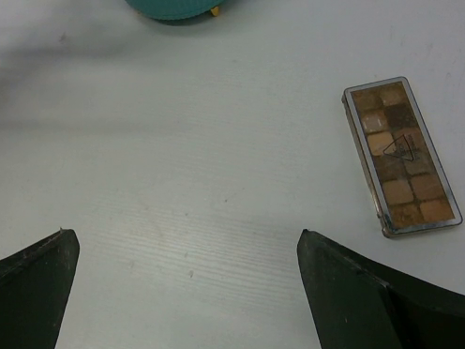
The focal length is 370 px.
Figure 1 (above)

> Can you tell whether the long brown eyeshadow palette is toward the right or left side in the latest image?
Right.
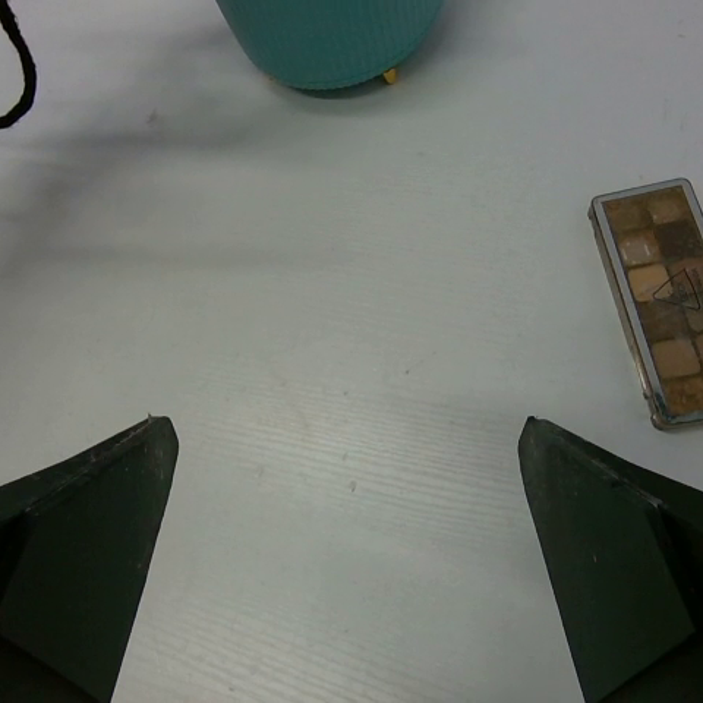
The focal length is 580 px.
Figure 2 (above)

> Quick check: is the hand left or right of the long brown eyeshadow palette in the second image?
Left.
